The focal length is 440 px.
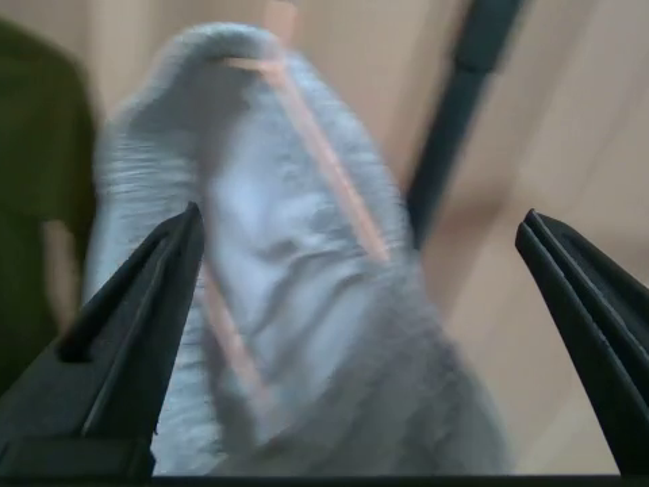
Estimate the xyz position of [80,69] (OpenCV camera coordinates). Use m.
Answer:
(-0.230, -0.164, 0.415)

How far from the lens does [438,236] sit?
517 mm

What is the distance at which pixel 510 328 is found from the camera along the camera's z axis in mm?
604

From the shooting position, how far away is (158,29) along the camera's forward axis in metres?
0.394

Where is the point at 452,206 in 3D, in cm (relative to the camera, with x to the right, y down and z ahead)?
(14.3, -4.2, 49.1)

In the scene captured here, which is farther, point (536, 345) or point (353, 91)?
point (536, 345)

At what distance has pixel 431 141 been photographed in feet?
1.445

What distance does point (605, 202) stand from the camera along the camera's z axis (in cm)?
48.3

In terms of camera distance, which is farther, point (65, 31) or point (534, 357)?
point (534, 357)

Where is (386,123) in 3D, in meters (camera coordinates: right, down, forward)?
(0.062, -0.119, 0.437)

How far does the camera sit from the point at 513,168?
46.1 centimetres

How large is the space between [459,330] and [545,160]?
262mm

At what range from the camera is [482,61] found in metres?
0.394

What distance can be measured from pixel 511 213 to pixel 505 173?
53 mm

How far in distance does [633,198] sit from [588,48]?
0.189m

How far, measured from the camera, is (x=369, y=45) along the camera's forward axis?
1.293 feet

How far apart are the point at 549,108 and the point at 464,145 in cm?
8.5

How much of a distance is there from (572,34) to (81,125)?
46.5 centimetres

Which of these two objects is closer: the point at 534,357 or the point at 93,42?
the point at 93,42

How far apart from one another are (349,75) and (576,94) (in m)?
0.218

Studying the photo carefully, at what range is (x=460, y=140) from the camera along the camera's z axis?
440 mm
